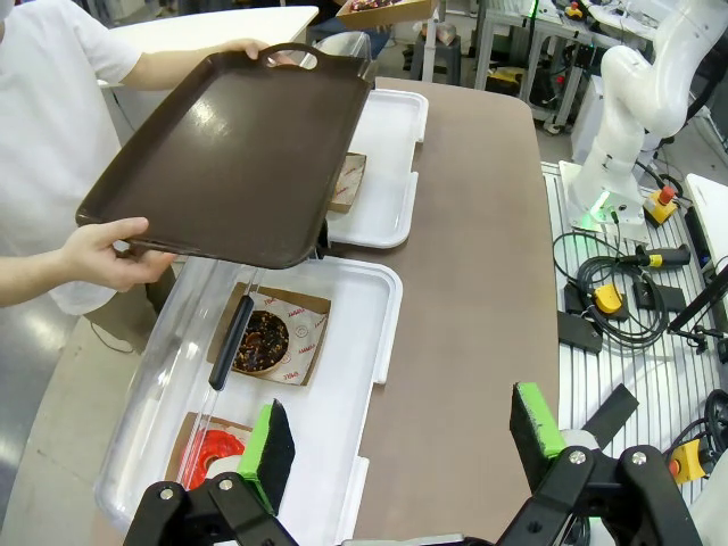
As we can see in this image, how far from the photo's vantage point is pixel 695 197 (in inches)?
33.53

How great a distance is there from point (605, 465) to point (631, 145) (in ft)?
2.86

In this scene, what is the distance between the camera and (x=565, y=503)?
7.6 cm

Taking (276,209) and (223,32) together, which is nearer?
(276,209)

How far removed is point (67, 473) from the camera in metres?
1.18

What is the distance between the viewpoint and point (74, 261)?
0.37 m

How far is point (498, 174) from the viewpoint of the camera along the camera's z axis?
2.506 feet

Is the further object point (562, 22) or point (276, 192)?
point (562, 22)

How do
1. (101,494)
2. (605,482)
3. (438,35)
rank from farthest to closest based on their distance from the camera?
(438,35)
(101,494)
(605,482)

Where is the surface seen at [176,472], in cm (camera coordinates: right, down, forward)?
(-23.2, 24.4, 44.0)

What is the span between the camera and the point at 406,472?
18.60 inches

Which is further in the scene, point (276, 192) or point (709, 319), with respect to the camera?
point (709, 319)

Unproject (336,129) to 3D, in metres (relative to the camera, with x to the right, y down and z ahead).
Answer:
(-0.034, -0.193, 0.512)

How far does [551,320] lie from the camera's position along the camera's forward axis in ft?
1.93

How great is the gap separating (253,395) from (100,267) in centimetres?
25.6

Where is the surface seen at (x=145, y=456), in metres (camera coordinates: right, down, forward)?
(-0.274, 0.226, 0.436)

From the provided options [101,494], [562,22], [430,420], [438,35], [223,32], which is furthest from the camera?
[438,35]

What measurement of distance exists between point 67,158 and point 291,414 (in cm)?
51.9

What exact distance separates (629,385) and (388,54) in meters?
3.07

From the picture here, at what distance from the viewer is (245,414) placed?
1.654 feet

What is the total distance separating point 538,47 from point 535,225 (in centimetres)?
184.4

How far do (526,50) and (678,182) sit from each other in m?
1.32

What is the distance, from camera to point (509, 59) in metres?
2.38
